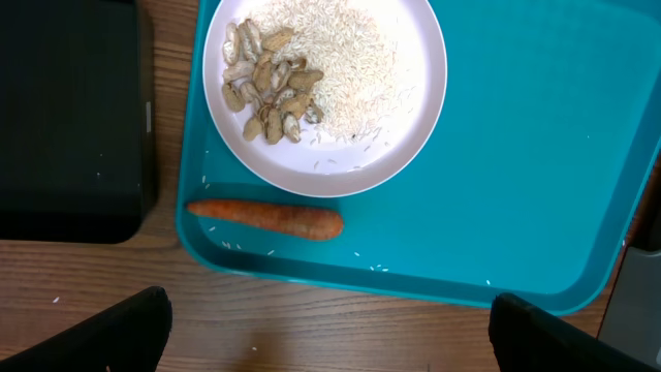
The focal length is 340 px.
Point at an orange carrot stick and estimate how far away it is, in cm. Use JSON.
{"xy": [315, 223], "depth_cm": 27.1}
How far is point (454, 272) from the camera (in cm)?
32.7
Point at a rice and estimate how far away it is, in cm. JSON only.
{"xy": [347, 47], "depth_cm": 25.8}
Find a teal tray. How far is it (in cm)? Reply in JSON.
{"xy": [501, 216], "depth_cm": 31.9}
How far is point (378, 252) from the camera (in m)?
0.314
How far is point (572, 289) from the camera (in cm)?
34.3
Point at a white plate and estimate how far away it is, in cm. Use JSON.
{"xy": [352, 169], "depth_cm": 28.9}
